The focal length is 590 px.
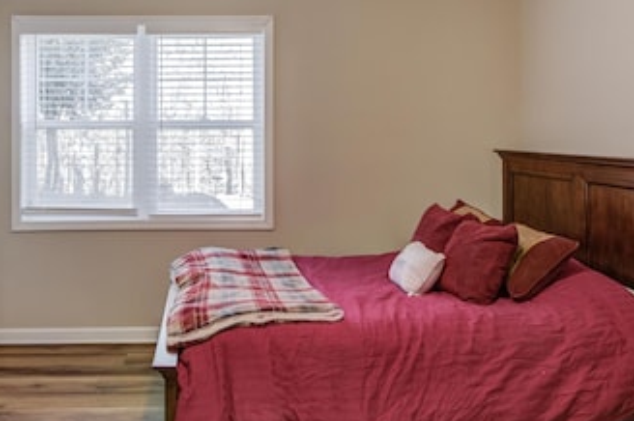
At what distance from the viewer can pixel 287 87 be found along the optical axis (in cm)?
381

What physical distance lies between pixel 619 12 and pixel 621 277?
4.35 feet

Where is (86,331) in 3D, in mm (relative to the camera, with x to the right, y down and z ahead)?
(-1520, 782, 3807)

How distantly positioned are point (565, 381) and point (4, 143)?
3.32 metres

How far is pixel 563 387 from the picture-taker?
8.02ft

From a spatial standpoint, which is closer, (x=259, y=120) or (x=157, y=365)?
(x=157, y=365)

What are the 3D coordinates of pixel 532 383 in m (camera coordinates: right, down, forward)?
(0.78, 0.62, 2.43)

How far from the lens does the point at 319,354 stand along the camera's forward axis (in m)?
2.31

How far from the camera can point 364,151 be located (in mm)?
3945

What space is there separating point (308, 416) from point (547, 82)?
2.59m

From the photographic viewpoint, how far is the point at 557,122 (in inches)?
146

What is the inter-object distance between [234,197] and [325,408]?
1.87 metres

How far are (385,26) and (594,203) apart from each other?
5.50ft

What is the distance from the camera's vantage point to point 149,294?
385cm

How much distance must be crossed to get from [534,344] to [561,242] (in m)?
0.55

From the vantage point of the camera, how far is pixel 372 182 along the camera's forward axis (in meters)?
3.98

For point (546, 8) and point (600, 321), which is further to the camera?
point (546, 8)

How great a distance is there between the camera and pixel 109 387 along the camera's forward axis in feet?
10.6

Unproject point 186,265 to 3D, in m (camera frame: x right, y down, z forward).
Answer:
(-0.68, 0.28, 3.03)

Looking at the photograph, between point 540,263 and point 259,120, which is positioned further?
point 259,120

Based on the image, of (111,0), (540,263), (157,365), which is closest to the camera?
(157,365)

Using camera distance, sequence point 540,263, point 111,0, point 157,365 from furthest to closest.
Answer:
point 111,0 → point 540,263 → point 157,365

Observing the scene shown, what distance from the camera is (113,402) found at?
3055 mm
